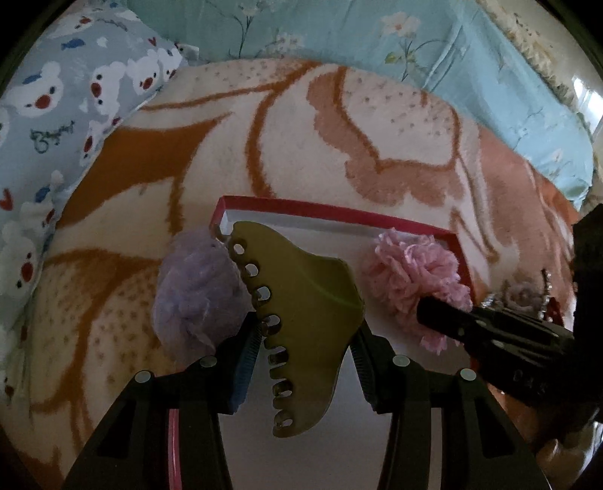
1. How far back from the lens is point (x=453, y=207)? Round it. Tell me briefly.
I'd say 24cm.
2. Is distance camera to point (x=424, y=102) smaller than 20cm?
No.
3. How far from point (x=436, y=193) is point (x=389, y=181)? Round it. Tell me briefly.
Straight line: 7cm.
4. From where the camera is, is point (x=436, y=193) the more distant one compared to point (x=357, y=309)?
Yes.
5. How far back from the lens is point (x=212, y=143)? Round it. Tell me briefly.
The depth is 21cm.
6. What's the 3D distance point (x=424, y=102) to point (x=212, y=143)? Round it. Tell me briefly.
Roughly 31cm in a straight line.
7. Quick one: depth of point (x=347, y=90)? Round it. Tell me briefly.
Estimated at 26cm.
